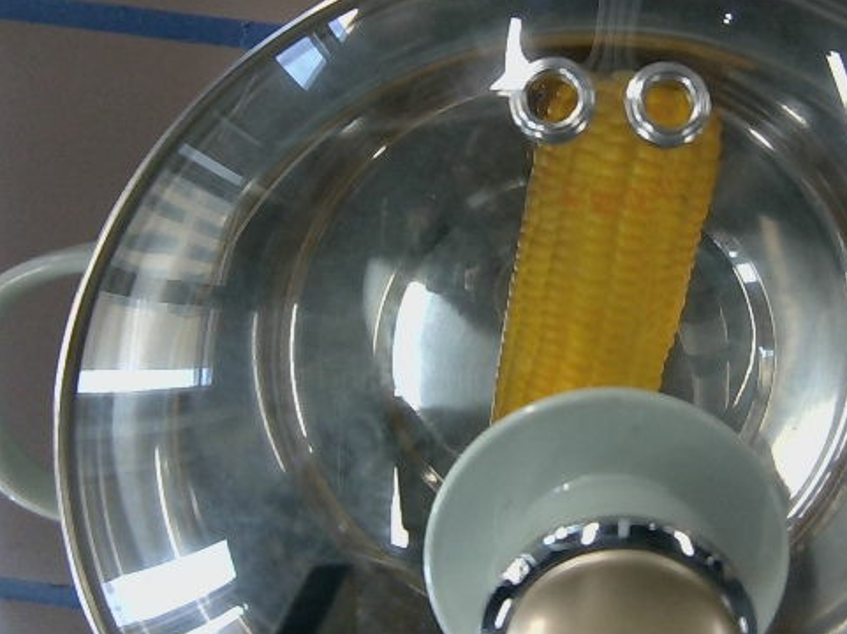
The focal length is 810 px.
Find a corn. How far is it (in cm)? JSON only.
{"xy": [617, 205], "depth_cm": 21.5}
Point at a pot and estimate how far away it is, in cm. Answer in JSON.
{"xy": [280, 349], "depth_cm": 23.7}
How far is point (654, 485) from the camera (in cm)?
14.5
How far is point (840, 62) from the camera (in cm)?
17.9
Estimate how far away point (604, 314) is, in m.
0.221
